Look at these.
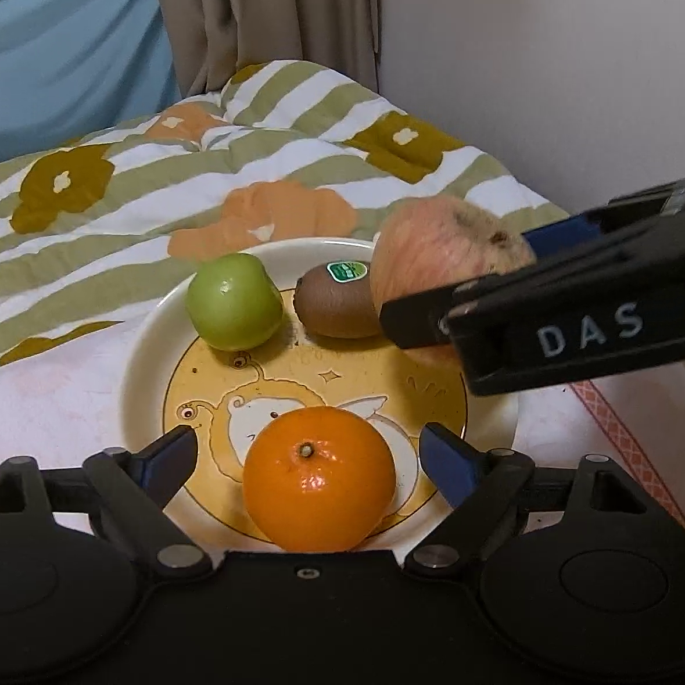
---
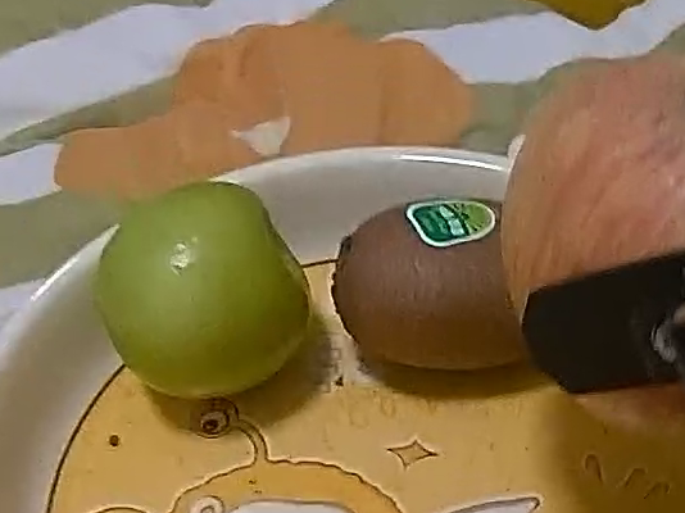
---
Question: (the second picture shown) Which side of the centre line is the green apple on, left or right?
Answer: Left.

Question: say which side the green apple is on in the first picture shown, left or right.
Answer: Left.

